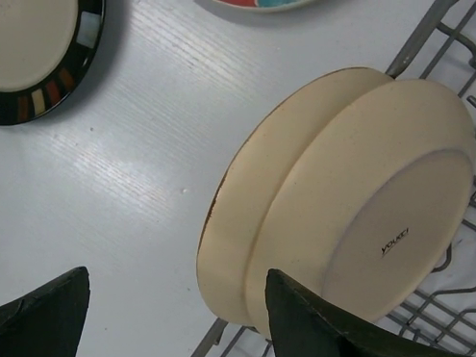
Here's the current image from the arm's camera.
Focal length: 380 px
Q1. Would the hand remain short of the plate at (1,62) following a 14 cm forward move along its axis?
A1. yes

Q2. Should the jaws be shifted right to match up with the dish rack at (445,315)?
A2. yes

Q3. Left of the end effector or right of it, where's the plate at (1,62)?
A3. left

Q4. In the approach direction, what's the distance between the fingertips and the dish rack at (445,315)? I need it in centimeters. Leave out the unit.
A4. 7.3

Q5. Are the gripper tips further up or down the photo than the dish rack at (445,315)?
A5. up

